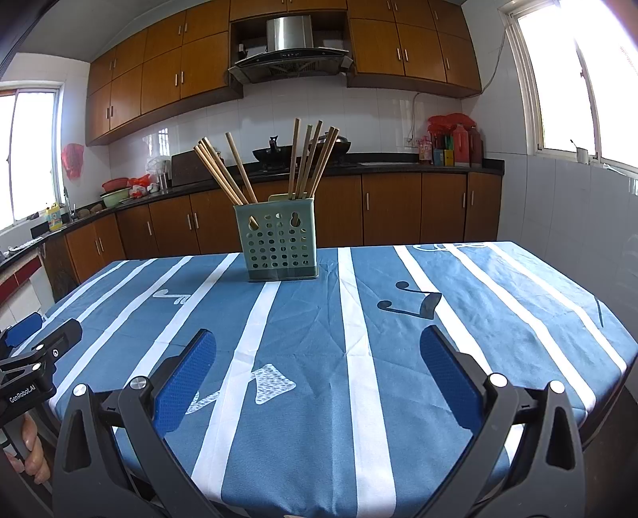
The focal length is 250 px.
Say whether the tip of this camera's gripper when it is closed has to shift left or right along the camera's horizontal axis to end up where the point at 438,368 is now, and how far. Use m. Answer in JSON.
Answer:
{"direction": "right", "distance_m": 0.050}

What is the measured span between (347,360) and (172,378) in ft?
0.715

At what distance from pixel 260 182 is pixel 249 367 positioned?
1416mm

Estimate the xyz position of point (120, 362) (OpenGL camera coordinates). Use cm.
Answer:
(-27.7, -14.5, -23.7)

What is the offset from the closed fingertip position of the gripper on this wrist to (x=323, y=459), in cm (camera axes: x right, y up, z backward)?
(0.3, -12.6, -2.1)

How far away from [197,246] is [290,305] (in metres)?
1.526

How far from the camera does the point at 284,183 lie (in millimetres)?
1508

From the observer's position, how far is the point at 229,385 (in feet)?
0.745

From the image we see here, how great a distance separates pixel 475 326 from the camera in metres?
0.276

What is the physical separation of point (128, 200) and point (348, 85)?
219.2cm

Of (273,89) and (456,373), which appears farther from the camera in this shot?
(273,89)

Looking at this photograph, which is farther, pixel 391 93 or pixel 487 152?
pixel 391 93

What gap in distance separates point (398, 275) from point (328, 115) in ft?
6.221

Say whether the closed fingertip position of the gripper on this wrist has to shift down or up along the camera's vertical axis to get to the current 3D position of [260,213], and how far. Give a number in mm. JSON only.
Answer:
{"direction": "up", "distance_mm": 112}

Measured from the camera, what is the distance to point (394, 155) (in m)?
1.989

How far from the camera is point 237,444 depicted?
162 mm

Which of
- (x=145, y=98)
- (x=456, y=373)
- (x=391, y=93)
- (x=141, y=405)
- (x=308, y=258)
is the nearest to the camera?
(x=141, y=405)

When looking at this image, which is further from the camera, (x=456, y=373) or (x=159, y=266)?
(x=159, y=266)

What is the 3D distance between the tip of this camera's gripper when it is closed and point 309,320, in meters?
0.211

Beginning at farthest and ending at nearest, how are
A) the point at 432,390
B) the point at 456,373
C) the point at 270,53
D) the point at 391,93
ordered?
the point at 391,93, the point at 270,53, the point at 432,390, the point at 456,373

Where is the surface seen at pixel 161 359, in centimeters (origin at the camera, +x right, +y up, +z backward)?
(-20.5, -13.1, -25.5)

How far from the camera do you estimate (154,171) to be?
1856mm

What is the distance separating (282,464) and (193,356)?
0.461 ft

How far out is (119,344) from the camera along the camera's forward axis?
0.886ft

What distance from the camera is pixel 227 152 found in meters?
1.938

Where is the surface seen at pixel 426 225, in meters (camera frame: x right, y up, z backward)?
(0.768, 0.240, -1.638)

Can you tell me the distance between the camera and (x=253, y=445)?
0.162 meters
